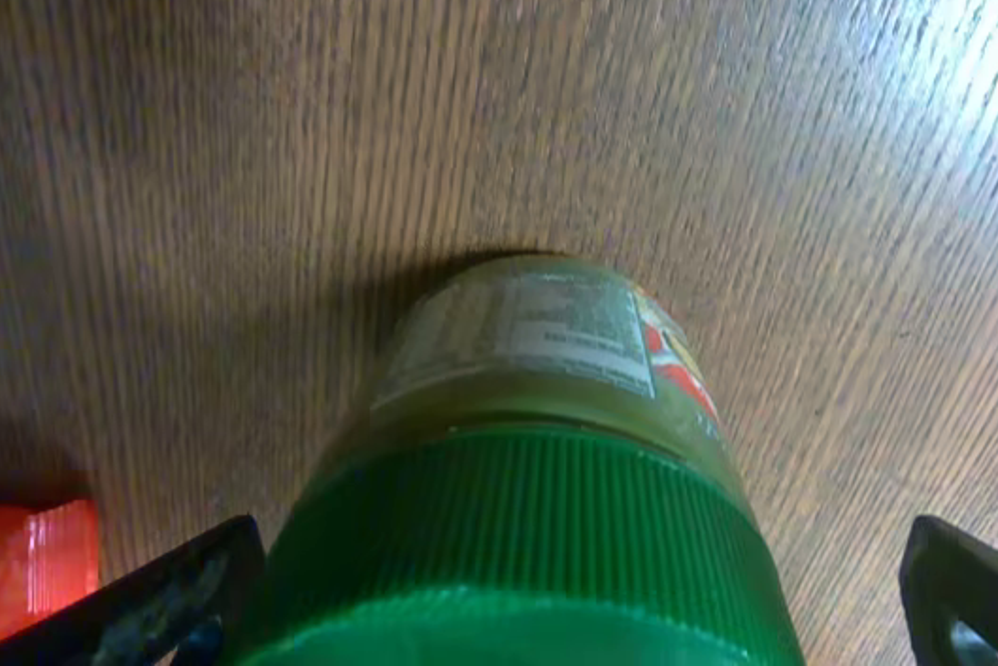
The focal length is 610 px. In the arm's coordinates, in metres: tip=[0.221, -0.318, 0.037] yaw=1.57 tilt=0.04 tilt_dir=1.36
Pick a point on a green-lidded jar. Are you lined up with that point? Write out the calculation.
Green-lidded jar: at (517, 531)
Going straight down, the gripper lands at: (584, 390)
Offset right in the image ≈ -0.007 m
Offset up in the image ≈ 0.032 m, ignoring height (the point only appears below the landing spot because of the viewpoint)
Image right, in the arm's axes = (cos(yaw), sin(yaw)) = (cos(1.57), sin(1.57)) = (0.001, 1.000)
Image up, in the arm's axes = (-sin(yaw), cos(yaw)) = (-1.000, 0.001)
Move = offset right × image right + offset up × image up = -0.007 × (0.001, 1.000) + 0.032 × (-1.000, 0.001) = (-0.032, -0.007) m
Goal = tip + move = (0.221, -0.318) + (-0.032, -0.007) = (0.189, -0.325) m
Distance to move = √((-0.032)² + (-0.007)²) = 0.033 m
Lined up (within 0.02 m)? 0.033 ≥ 0.02, so no
